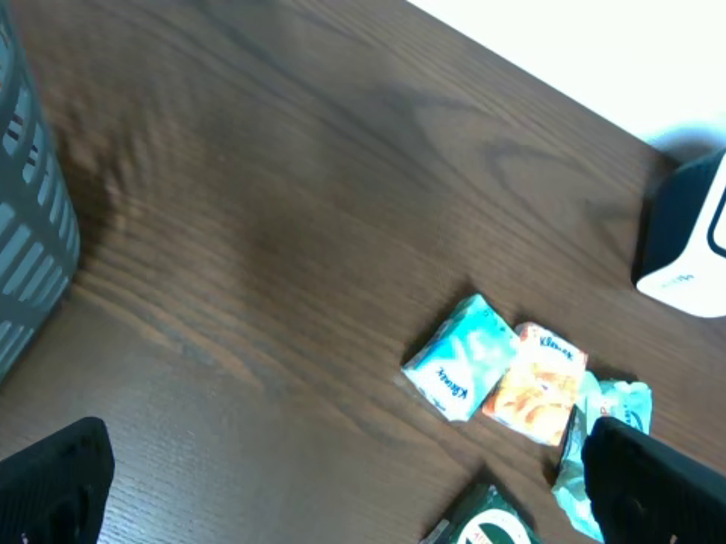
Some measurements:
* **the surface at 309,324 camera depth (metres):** 0.34
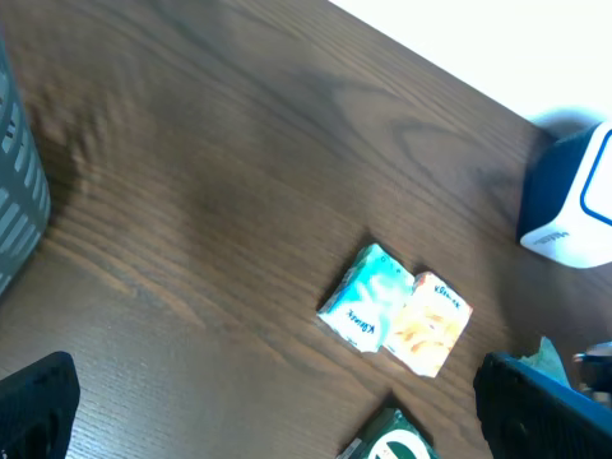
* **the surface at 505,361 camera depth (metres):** 0.09
